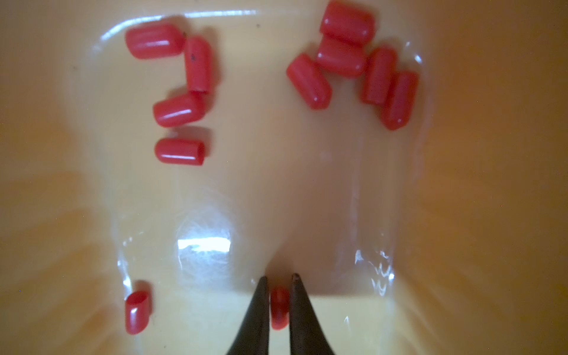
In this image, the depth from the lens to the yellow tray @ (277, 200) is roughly 88 mm.
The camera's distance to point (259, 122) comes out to 80 mm.
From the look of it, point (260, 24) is 72 mm from the camera.
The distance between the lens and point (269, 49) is 74 mm.
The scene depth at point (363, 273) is 96 mm.
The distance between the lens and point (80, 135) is 79 mm.
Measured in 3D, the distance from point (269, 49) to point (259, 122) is 25 mm.
